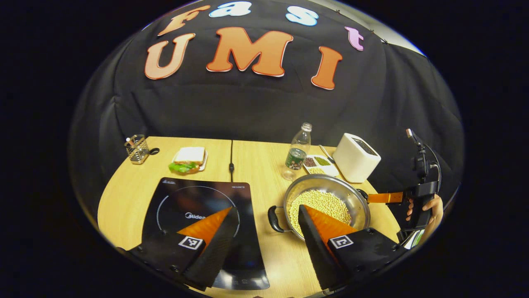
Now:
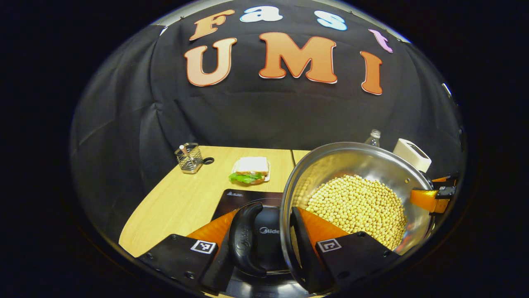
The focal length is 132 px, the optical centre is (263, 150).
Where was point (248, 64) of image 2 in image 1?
[199, 58]
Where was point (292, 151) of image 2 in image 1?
[233, 141]
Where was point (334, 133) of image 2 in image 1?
[277, 125]
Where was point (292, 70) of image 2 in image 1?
[239, 63]
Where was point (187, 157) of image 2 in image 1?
[136, 149]
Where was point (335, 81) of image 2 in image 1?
[282, 74]
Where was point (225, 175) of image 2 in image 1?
[166, 165]
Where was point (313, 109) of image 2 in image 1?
[254, 101]
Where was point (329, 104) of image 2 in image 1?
[272, 97]
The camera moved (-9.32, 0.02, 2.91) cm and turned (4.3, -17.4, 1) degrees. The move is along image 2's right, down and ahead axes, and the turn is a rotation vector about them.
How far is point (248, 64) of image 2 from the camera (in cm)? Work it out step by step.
Same point in image 1: (199, 58)
Lens distortion: too large to triangulate
Estimated depth ≈ 47.5 cm
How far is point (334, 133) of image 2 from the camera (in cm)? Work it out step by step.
Same point in image 1: (277, 125)
Lens distortion: too large to triangulate
Estimated depth ≈ 59.0 cm
